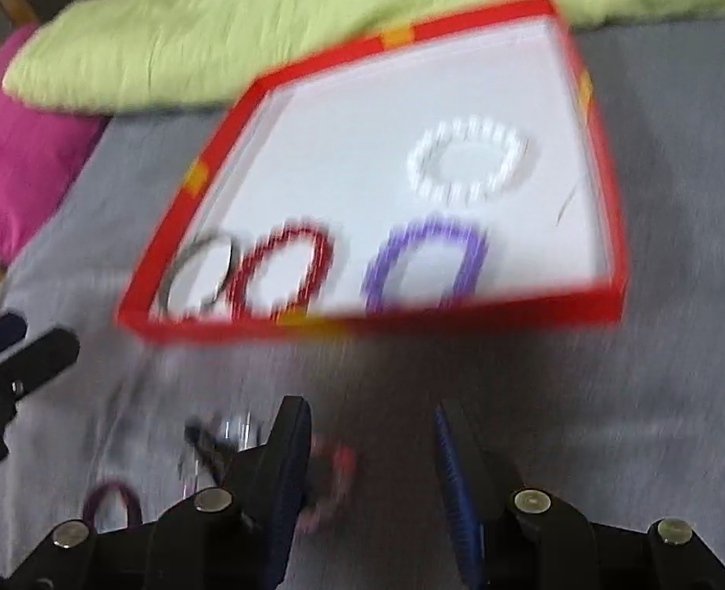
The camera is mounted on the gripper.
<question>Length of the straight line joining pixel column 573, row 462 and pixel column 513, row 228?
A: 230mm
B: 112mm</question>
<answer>B</answer>
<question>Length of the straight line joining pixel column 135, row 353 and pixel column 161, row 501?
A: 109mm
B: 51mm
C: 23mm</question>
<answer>A</answer>
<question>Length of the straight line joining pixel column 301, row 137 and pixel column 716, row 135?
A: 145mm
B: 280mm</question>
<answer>B</answer>
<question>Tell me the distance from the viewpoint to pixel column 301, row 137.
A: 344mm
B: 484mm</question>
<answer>A</answer>
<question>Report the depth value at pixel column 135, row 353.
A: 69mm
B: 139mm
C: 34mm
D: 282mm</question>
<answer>D</answer>
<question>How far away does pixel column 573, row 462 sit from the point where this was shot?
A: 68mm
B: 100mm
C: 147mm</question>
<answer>C</answer>
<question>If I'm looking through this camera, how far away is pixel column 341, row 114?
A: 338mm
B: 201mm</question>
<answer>A</answer>
